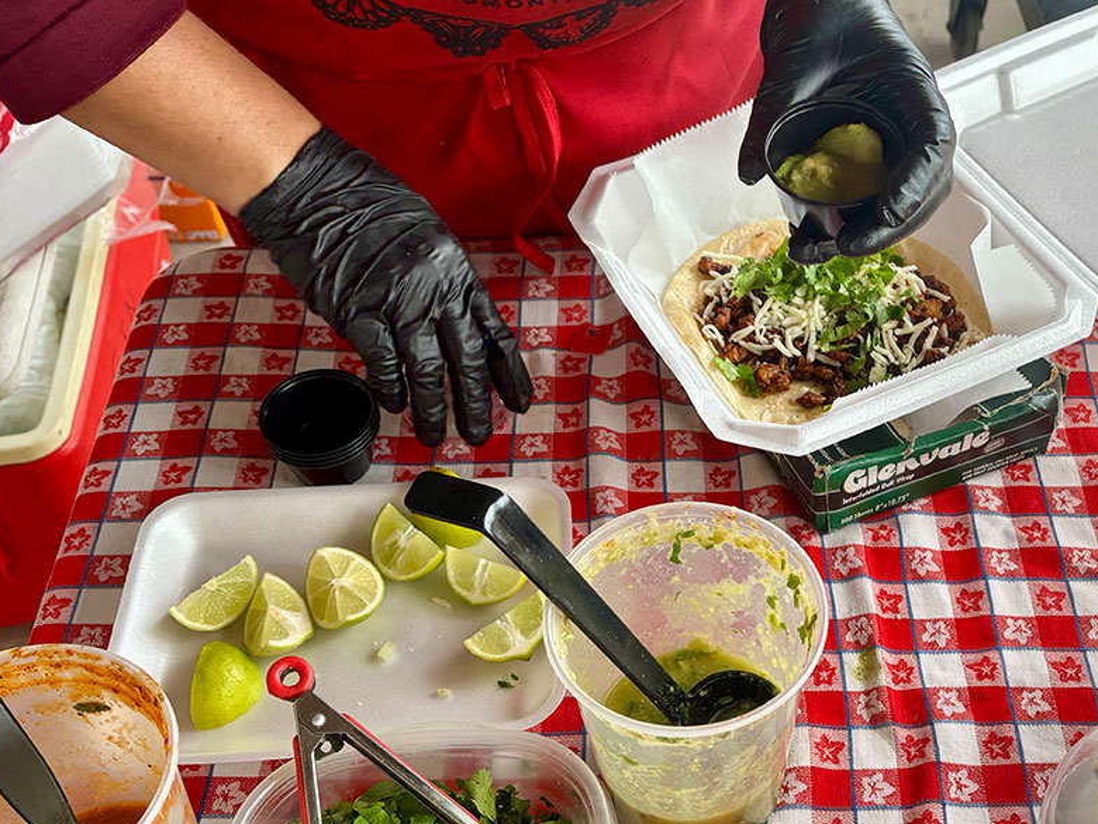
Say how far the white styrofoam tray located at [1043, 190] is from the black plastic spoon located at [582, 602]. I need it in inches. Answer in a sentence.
It's about 19.3 in.
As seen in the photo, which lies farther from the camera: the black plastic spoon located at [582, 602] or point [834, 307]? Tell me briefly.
Point [834, 307], by depth.
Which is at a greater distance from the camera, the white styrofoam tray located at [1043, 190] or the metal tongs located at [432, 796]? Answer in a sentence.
The white styrofoam tray, it's more distant.
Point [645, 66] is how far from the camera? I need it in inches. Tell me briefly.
Roughly 39.7 in from the viewpoint.
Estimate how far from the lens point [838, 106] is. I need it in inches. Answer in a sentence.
I'd say 35.2 in.
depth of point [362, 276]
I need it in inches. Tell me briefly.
Roughly 34.5 in.
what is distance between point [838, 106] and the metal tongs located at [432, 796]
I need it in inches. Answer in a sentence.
It comes to 17.6 in.
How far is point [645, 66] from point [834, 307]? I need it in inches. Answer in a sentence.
It's about 7.9 in.
